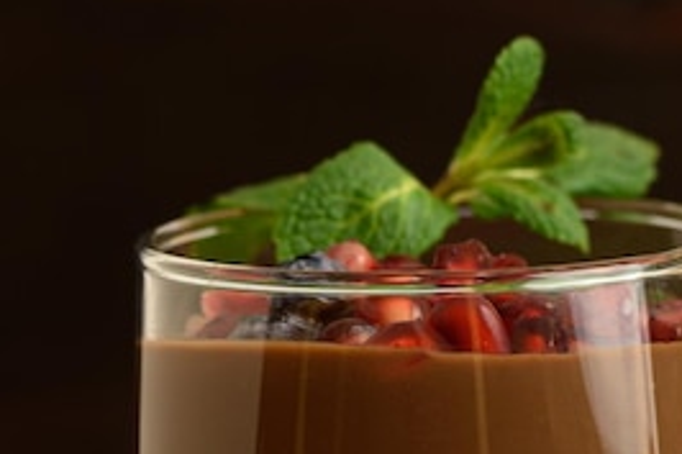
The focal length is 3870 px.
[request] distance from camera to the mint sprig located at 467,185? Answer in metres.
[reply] 0.52 metres
